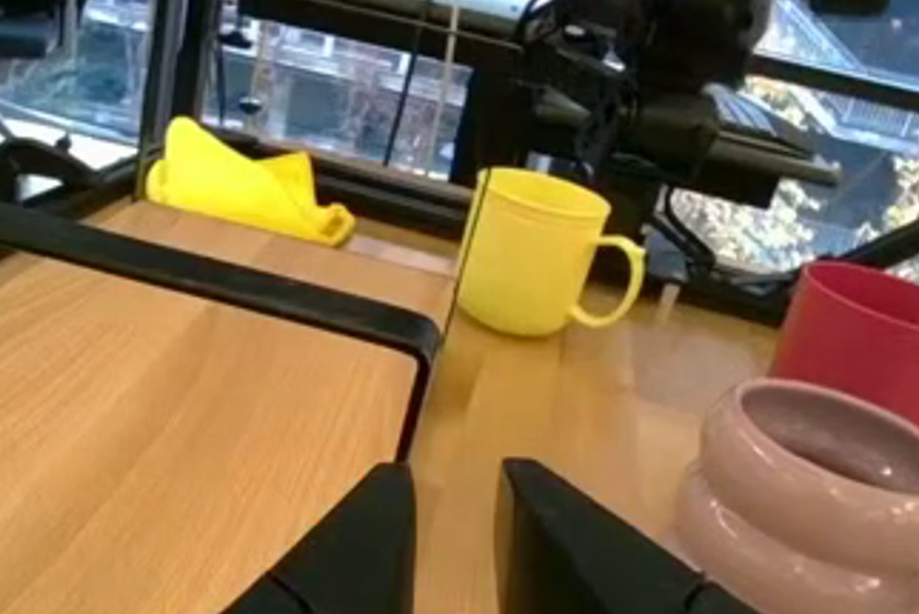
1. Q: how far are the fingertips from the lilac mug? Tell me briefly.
I'd put it at 210mm.
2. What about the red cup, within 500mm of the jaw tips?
Yes
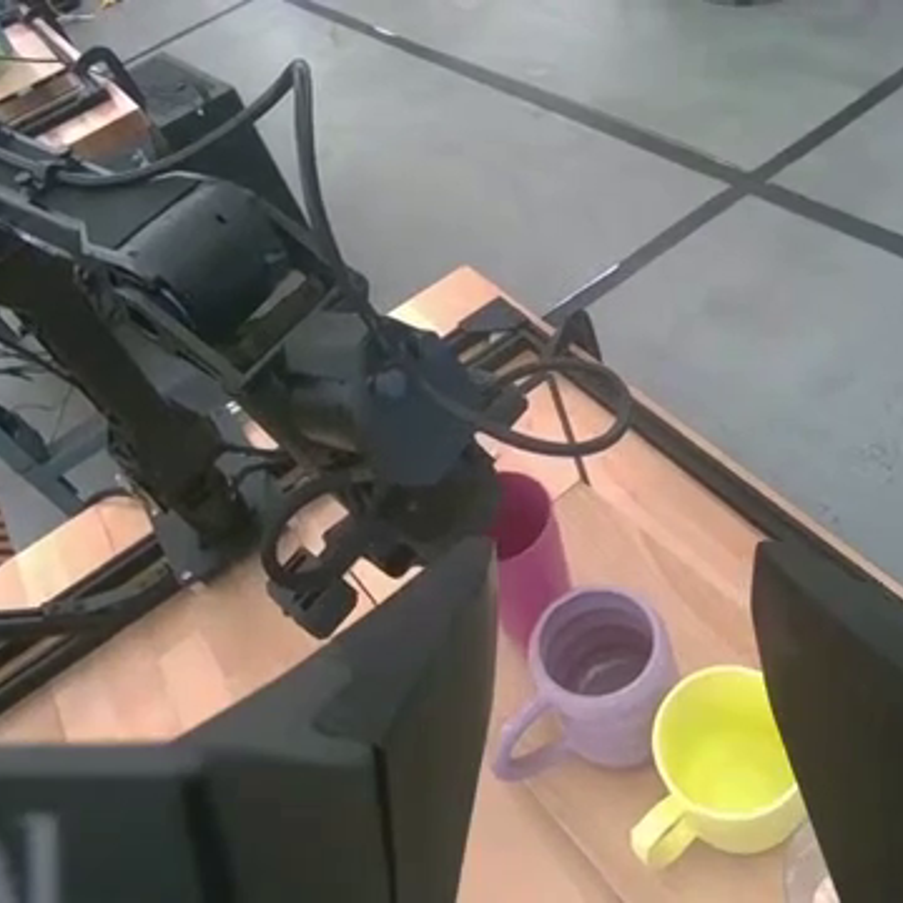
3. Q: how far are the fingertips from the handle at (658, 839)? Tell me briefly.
I'd put it at 417mm.
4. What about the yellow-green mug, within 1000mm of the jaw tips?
Yes
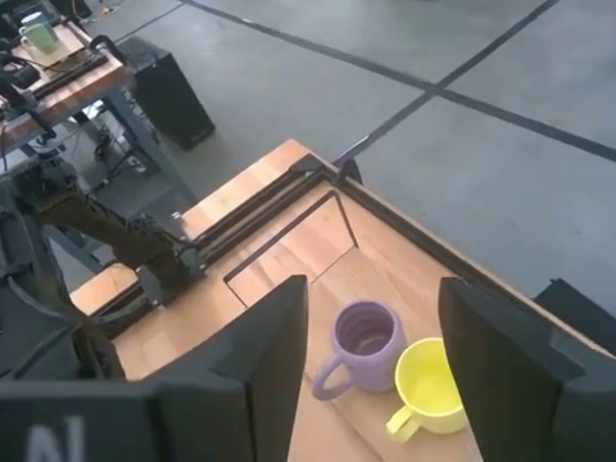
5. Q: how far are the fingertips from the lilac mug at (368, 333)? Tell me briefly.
I'd put it at 443mm.
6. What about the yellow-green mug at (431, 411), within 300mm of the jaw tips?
No
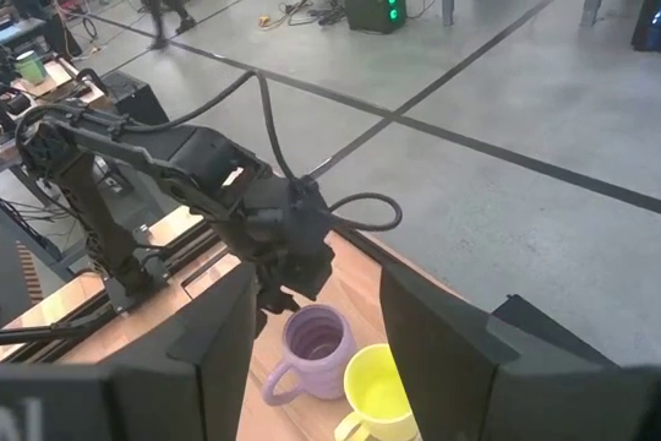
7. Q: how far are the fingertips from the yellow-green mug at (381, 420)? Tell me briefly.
I'd put it at 381mm.
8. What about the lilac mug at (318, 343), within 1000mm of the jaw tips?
Yes
